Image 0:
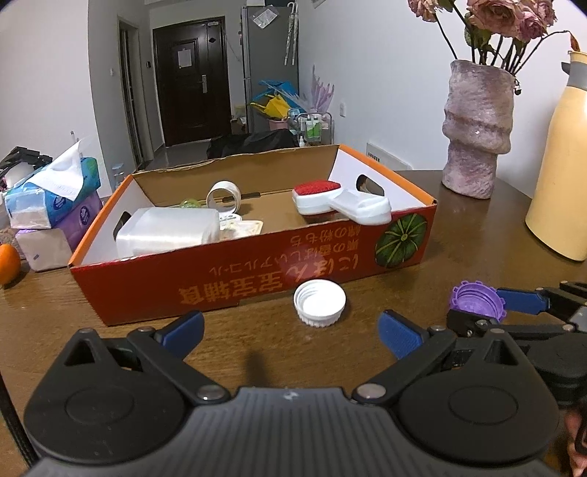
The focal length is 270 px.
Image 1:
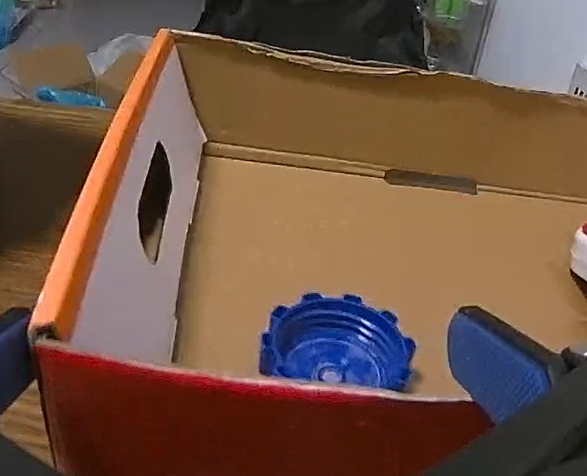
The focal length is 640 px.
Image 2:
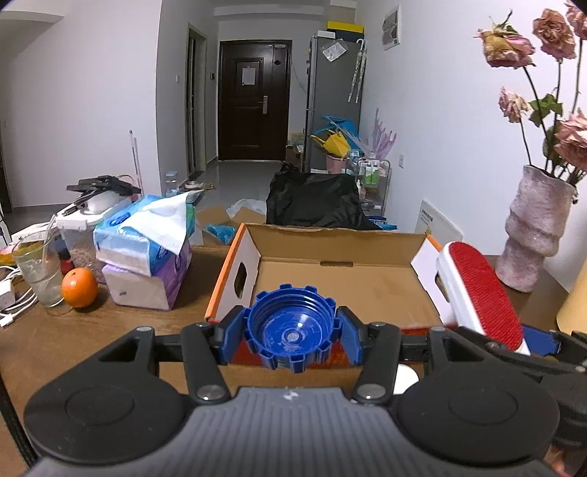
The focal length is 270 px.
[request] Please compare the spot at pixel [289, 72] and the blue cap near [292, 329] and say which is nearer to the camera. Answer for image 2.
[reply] Should be the blue cap near [292, 329].
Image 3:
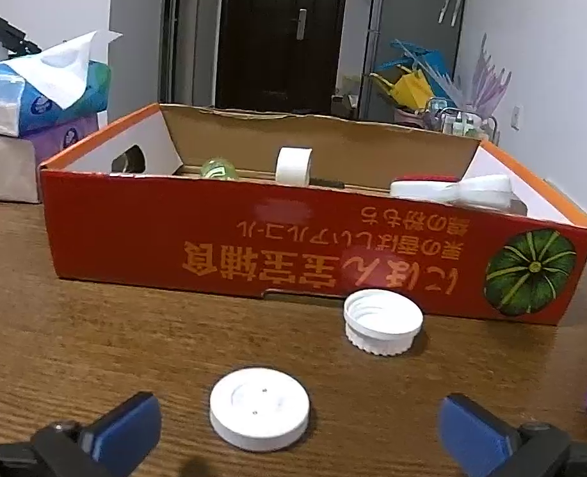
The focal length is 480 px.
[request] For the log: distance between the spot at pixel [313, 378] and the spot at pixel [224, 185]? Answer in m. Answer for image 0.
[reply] Just about 0.264m.
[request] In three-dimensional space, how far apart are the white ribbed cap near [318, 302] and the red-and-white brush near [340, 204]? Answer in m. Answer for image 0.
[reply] Straight line: 0.081m.
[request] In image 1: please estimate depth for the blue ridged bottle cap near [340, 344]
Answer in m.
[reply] 0.228m, roughly.
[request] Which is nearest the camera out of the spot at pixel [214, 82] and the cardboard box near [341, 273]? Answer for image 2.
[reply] The cardboard box near [341, 273].
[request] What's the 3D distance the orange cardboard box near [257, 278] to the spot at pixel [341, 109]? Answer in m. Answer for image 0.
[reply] Around 1.716m.
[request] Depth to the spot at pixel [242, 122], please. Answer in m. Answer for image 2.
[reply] It's 4.206m away.
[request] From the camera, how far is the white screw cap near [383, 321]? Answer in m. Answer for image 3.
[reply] That's 0.237m.
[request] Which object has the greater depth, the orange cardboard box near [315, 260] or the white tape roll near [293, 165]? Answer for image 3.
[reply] The white tape roll is the more distant one.
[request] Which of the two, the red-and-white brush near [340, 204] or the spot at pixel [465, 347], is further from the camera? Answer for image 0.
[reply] Probably the red-and-white brush near [340, 204].
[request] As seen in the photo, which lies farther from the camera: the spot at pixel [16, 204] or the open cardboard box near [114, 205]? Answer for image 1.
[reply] The spot at pixel [16, 204] lies farther out.
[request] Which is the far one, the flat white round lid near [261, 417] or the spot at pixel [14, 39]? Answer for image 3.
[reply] The spot at pixel [14, 39] is the more distant one.
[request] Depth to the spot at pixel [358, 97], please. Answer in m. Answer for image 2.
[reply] Approximately 2.535m.
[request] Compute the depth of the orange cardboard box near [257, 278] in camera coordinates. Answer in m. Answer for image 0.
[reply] About 0.218m.
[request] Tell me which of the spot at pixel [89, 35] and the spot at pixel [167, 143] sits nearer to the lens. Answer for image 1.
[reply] Looks like the spot at pixel [167, 143].
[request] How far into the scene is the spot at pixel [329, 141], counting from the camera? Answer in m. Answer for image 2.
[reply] About 2.452m from the camera.
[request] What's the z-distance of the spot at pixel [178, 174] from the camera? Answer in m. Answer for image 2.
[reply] It's roughly 2.891m from the lens.
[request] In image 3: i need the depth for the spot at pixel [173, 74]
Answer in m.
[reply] The spot at pixel [173, 74] sits about 3.662m away.
